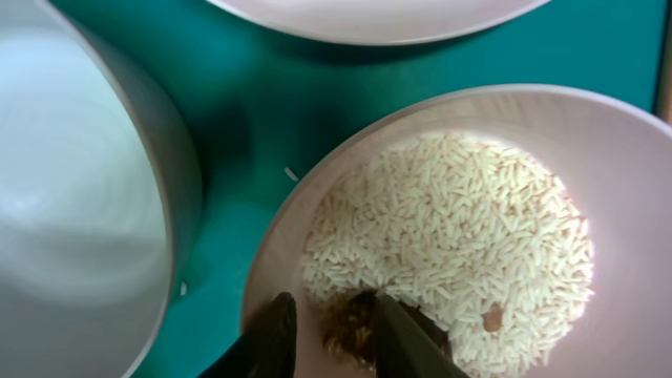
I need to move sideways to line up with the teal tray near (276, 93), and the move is 19 mm to the left.
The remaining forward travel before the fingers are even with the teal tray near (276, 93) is 45 mm.
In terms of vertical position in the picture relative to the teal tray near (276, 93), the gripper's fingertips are further down.
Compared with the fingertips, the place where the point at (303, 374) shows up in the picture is lower.
